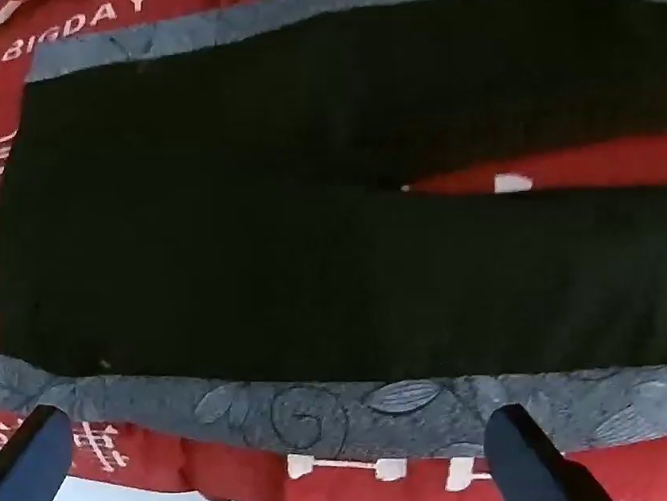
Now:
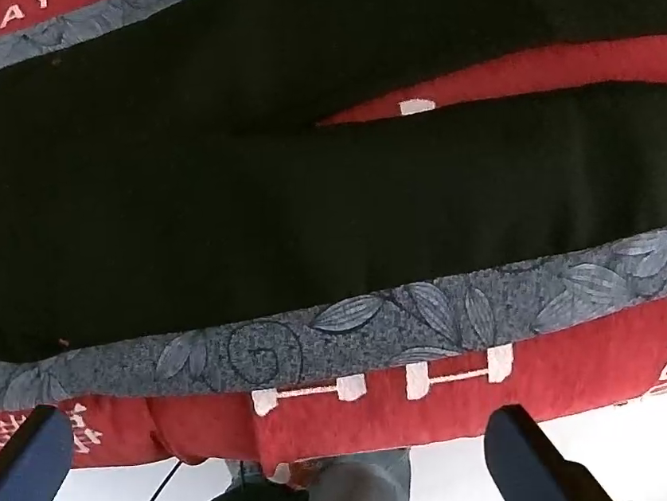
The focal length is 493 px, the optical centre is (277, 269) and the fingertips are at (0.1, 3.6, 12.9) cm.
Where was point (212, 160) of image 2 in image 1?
[287, 206]
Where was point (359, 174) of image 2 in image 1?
[440, 250]
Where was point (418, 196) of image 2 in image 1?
[497, 283]
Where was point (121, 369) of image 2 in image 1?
[159, 403]
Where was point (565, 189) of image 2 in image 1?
[649, 298]
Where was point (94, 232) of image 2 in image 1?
[154, 258]
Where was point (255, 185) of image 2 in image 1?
[329, 242]
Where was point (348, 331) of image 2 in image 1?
[399, 414]
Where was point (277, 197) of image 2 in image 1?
[350, 260]
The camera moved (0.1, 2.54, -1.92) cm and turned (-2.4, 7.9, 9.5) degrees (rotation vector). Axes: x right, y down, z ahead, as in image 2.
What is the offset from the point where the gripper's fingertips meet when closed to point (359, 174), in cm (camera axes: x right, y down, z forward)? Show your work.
Same point in image 1: (440, 250)
Lens distortion: small
Corrected for the turn = (440, 250) rotated by (2.4, -7.9, -9.5) degrees = (361, 210)
Disparity in y = 210 - 174 = 36 px
Pixels from centre = 210 - 269 = -59 px
Depth = (focal length * move down - pixels from centre * move ahead) / disparity = (493 * 2.54 - (-59) * (-1.92)) / 36 = (1252.22 - 113.28) / 36 = 1138.94 / 36 = 31.6 cm
Right of the camera ~ 5.4 cm
Down from the camera ~ -6.2 cm
Offset = (right, down, depth) - fingertips = (5.4, -6.2, 31.6) - (0.1, 3.6, 12.9) = (5.3, -9.8, 18.7) cm
Would closing now pinch that exact spot? no
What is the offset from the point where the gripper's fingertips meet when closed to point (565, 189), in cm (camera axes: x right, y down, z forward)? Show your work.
Same point in image 1: (649, 298)
Lens distortion: too large to triangulate
Depth by eye ~ 29.1 cm
Right of the camera ~ 19.6 cm
Down from the camera ~ -5.4 cm
Offset = (right, down, depth) - fingertips = (19.6, -5.4, 29.1) - (0.1, 3.6, 12.9) = (19.5, -9.0, 16.2) cm
Would closing now pinch that exact spot? no
